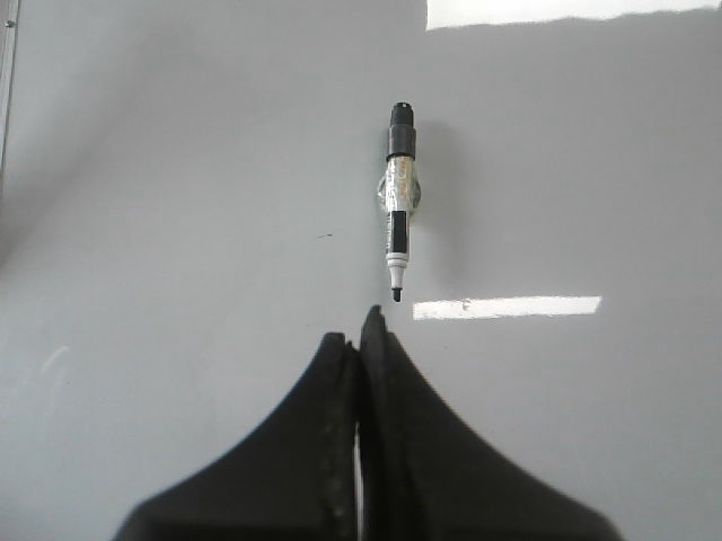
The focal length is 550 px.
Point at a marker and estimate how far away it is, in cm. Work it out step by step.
Position in the image: (399, 191)
Edge pixels: (399, 103), (399, 301)
Apparent size = 301 - 103 = 198 px
Physical size ≈ 13.7 cm
Depth = focal length · physical size / apparent size = 550 · 13.7 / 198 = 38.1 cm
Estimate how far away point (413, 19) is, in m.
0.416
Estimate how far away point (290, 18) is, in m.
0.420
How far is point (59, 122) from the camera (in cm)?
40.8
